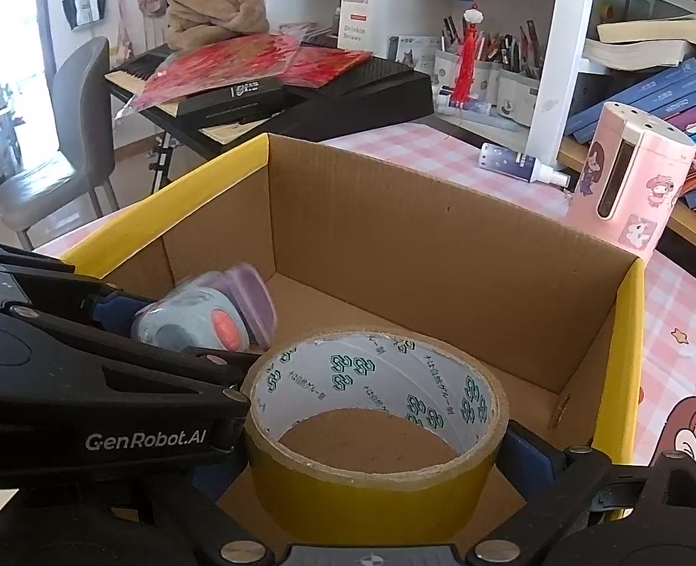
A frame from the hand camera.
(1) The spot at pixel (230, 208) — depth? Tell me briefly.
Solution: 266 millimeters from the camera.
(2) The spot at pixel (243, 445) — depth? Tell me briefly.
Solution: 110 millimeters from the camera.
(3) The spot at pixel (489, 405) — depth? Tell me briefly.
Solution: 126 millimeters from the camera.
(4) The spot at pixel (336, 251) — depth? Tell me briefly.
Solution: 296 millimeters from the camera.
